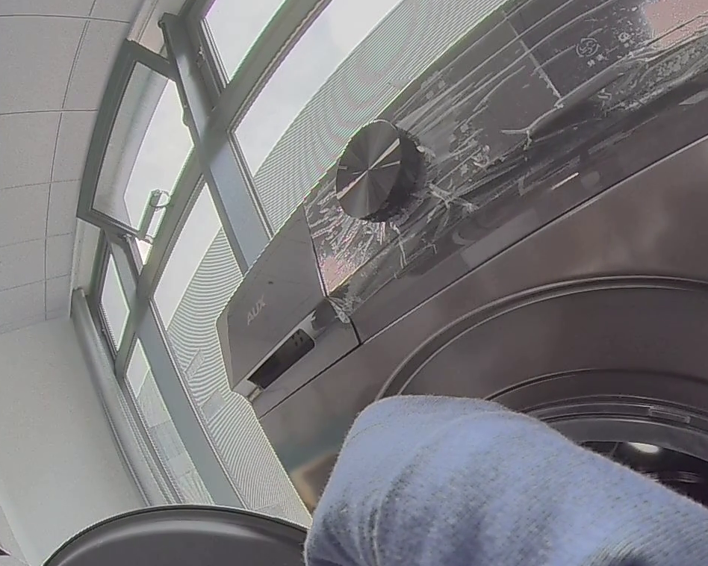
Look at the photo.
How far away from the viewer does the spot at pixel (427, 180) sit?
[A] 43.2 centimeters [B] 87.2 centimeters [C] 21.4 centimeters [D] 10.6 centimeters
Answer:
[C]
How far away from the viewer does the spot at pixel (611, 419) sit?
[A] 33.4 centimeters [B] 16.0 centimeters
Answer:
[B]
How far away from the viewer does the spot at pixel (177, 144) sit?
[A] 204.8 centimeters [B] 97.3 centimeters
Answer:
[A]
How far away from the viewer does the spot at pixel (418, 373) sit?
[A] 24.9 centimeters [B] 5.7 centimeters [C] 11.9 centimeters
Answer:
[A]
